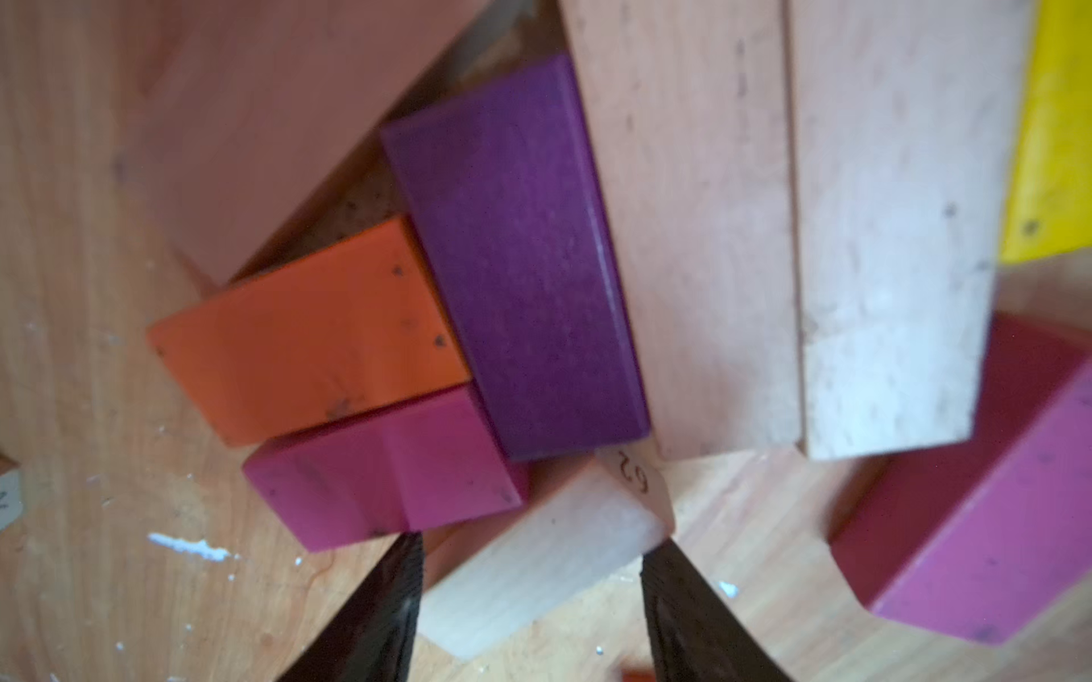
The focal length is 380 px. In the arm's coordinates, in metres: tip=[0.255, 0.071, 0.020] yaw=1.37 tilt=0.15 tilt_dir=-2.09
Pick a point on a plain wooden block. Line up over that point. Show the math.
Plain wooden block: at (531, 562)
Spot straight below the gripper: (538, 551)
Error right in the image ~ 0.000 m
Error up in the image ~ 0.006 m, after correcting for the viewing angle (in raw pixels, the point is below the landing spot)
Image right, in the arm's axes = (cos(yaw), sin(yaw)) = (cos(1.37), sin(1.37)) = (0.199, 0.980)
Image up, in the arm's axes = (-sin(yaw), cos(yaw)) = (-0.980, 0.199)
Move = error right * image right + error up * image up = 0.000 * (0.199, 0.980) + 0.006 * (-0.980, 0.199) = (-0.006, 0.001) m
Goal = tip + move = (0.255, 0.071) + (-0.006, 0.001) = (0.249, 0.072) m
Length of the move = sqrt((-0.006)**2 + 0.001**2) = 0.006 m
Lined up before the move (within 0.02 m)? 0.006 < 0.02, so yes
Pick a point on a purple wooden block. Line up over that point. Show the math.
Purple wooden block: at (515, 254)
Spot straight below the gripper: (538, 551)
Error right in the image ~ -0.003 m
Error up in the image ~ 0.071 m
Image right, in the arm's axes = (cos(yaw), sin(yaw)) = (cos(1.37), sin(1.37)) = (0.199, 0.980)
Image up, in the arm's axes = (-sin(yaw), cos(yaw)) = (-0.980, 0.199)
Move = error right * image right + error up * image up = -0.003 * (0.199, 0.980) + 0.071 * (-0.980, 0.199) = (-0.070, 0.011) m
Goal = tip + move = (0.255, 0.071) + (-0.070, 0.011) = (0.185, 0.082) m
Length of the move = sqrt((-0.070)**2 + 0.011**2) = 0.071 m
Lined up before the move (within 0.02 m)? 0.071 >= 0.02, so no
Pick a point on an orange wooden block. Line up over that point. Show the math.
Orange wooden block: at (308, 330)
Spot straight below the gripper: (538, 551)
Error right in the image ~ -0.043 m
Error up in the image ~ 0.056 m
Image right, in the arm's axes = (cos(yaw), sin(yaw)) = (cos(1.37), sin(1.37)) = (0.199, 0.980)
Image up, in the arm's axes = (-sin(yaw), cos(yaw)) = (-0.980, 0.199)
Move = error right * image right + error up * image up = -0.043 * (0.199, 0.980) + 0.056 * (-0.980, 0.199) = (-0.063, -0.031) m
Goal = tip + move = (0.255, 0.071) + (-0.063, -0.031) = (0.192, 0.040) m
Length of the move = sqrt((-0.063)**2 + (-0.031)**2) = 0.070 m
Lined up before the move (within 0.02 m)? 0.070 >= 0.02, so no
